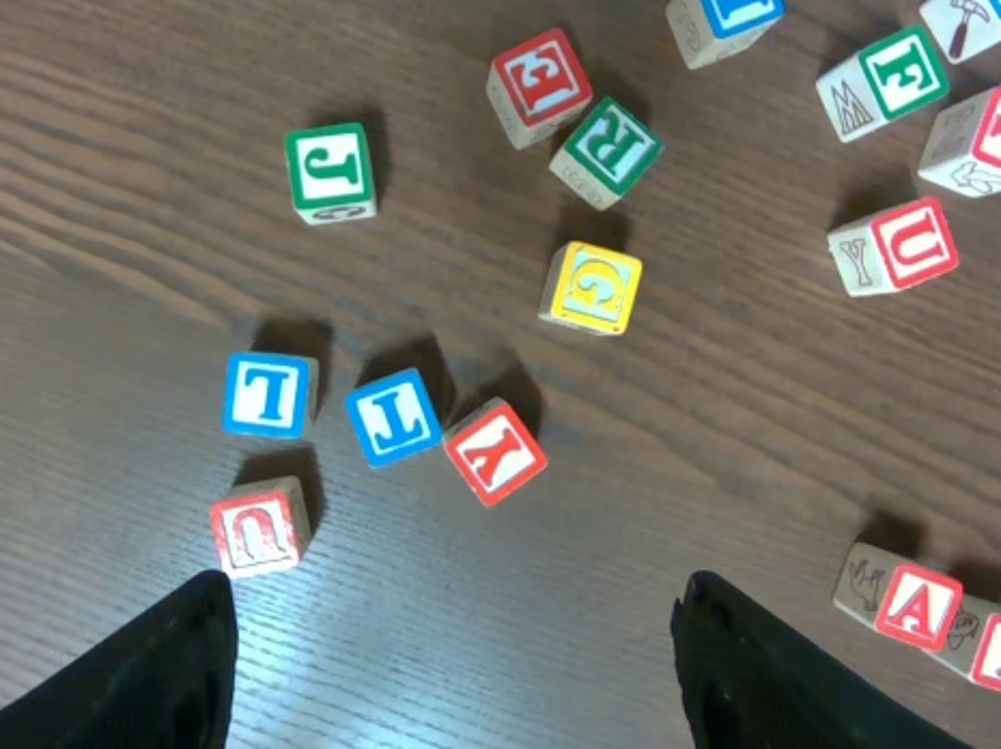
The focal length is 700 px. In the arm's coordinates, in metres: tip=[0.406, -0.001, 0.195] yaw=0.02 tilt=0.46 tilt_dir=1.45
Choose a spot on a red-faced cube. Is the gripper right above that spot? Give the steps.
Red-faced cube: at (496, 453)
Going straight down, the gripper lands at: (418, 452)
Offset right in the image ≈ 0.029 m
Offset up in the image ≈ 0.000 m
Image right, in the arm's axes = (cos(yaw), sin(yaw)) = (cos(0.02), sin(0.02)) = (1.000, 0.020)
Image up, in the arm's axes = (-sin(yaw), cos(yaw)) = (-0.020, 1.000)
Move = offset right · image right + offset up · image up = 0.029 · (1.000, 0.020) + 0.000 · (-0.020, 1.000) = (0.029, 0.001) m
New position = tip + move = (0.406, -0.001) + (0.029, 0.001) = (0.435, 0.000) m
Length of the move = √(0.029² + 0.001²) = 0.029 m
Lined up (within 0.02 m)? 0.029 ≥ 0.02, so no
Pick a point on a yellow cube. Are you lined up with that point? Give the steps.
Yellow cube: at (597, 276)
Going straight down, the gripper lands at: (418, 452)
Offset right in the image ≈ 0.067 m
Offset up in the image ≈ 0.068 m
Image right, in the arm's axes = (cos(yaw), sin(yaw)) = (cos(0.02), sin(0.02)) = (1.000, 0.020)
Image up, in the arm's axes = (-sin(yaw), cos(yaw)) = (-0.020, 1.000)
Move = offset right · image right + offset up · image up = 0.067 · (1.000, 0.020) + 0.068 · (-0.020, 1.000) = (0.066, 0.069) m
New position = tip + move = (0.406, -0.001) + (0.066, 0.069) = (0.472, 0.068) m
Length of the move = √(0.066² + 0.069²) = 0.095 m
Lined up (within 0.02 m)? 0.095 ≥ 0.02, so no
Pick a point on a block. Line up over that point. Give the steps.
Block: at (539, 89)
Going straight down, the gripper lands at: (418, 452)
Offset right in the image ≈ 0.045 m
Offset up in the image ≈ 0.138 m
Image right, in the arm's axes = (cos(yaw), sin(yaw)) = (cos(0.02), sin(0.02)) = (1.000, 0.020)
Image up, in the arm's axes = (-sin(yaw), cos(yaw)) = (-0.020, 1.000)
Move = offset right · image right + offset up · image up = 0.045 · (1.000, 0.020) + 0.138 · (-0.020, 1.000) = (0.042, 0.139) m
New position = tip + move = (0.406, -0.001) + (0.042, 0.139) = (0.448, 0.138) m
Length of the move = √(0.042² + 0.139²) = 0.145 m
Already lined up (within 0.02 m)? 0.145 ≥ 0.02, so no
